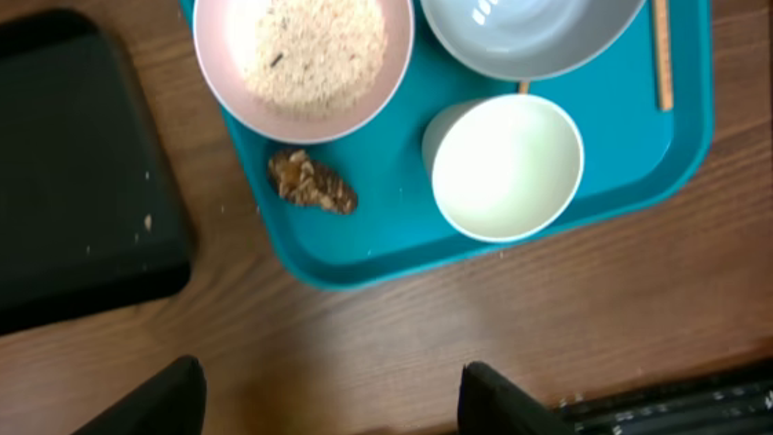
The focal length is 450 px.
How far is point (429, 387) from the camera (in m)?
0.38
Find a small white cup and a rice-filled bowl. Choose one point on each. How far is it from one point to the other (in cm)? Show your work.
Small white cup: at (502, 142), depth ≈ 22.2 cm
Rice-filled bowl: at (306, 33), depth ≈ 26.7 cm
Gap in the image plane ≈ 12.4 cm
Depth gap = 26.7 - 22.2 = 4.5 cm
Total distance = √(gap in the image plane² + depth gap²) = √(12.4² + 4.5²) = 13.2 cm
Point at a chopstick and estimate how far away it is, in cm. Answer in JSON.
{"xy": [664, 103], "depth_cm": 29.4}
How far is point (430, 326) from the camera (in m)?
0.36
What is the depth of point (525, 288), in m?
0.35
